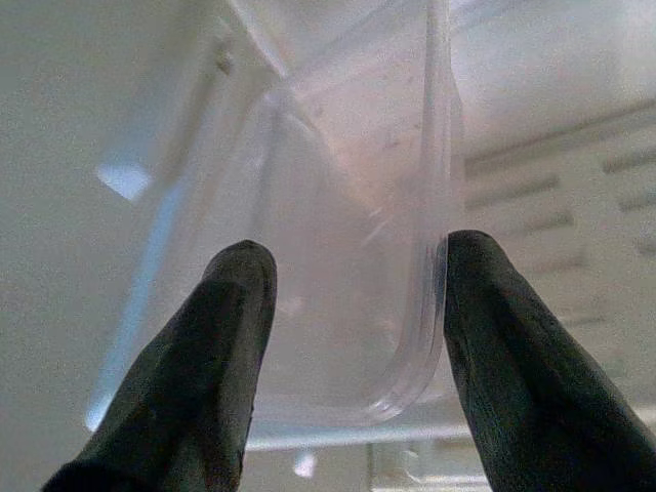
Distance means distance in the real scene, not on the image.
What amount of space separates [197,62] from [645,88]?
0.919ft

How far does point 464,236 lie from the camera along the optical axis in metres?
0.093

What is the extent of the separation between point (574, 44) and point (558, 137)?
73 mm

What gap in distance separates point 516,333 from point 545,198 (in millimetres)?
259

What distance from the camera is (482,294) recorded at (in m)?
0.074

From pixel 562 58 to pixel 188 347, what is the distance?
0.287 meters

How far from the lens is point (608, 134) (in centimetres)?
28.9

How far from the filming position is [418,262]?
97mm

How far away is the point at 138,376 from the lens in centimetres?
6.2

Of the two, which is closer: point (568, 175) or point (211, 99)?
point (211, 99)

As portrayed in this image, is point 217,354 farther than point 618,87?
No

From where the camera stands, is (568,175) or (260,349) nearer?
(260,349)

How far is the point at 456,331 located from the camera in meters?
0.081

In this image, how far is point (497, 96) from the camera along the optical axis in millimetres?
279

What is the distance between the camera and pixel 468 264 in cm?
8.2

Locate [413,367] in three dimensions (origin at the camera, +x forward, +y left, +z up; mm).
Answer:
(90, -19, -27)

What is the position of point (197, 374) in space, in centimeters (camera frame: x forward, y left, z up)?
(6.1, 1.9, -2.0)
